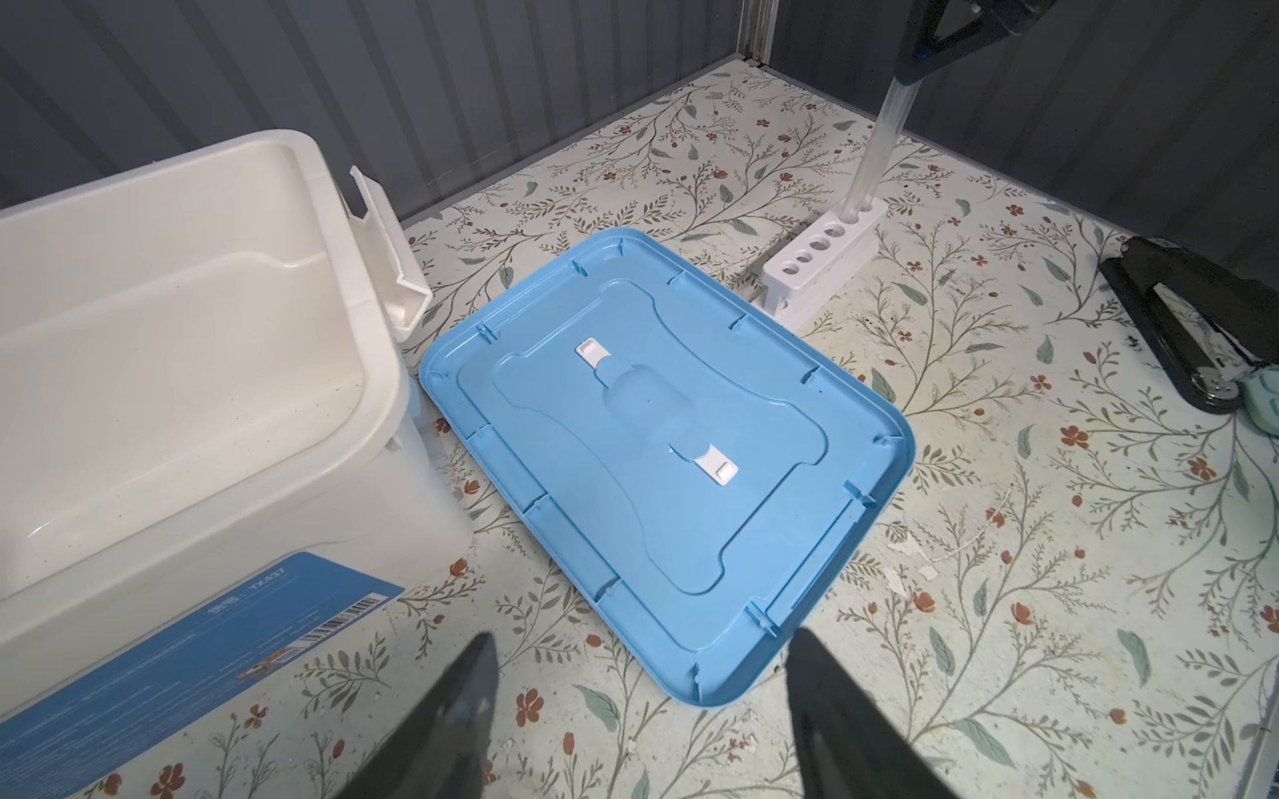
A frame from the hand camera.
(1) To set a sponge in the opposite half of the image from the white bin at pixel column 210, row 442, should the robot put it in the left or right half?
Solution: Right
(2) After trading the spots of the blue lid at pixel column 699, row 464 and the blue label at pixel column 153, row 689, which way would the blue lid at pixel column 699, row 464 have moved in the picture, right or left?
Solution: Left
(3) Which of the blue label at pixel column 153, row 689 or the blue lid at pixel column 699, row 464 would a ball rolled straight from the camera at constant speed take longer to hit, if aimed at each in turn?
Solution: The blue lid
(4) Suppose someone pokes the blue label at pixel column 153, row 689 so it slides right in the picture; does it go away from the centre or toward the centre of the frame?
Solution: Toward the centre
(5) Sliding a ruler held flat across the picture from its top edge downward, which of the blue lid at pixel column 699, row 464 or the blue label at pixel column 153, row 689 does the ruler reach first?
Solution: The blue lid
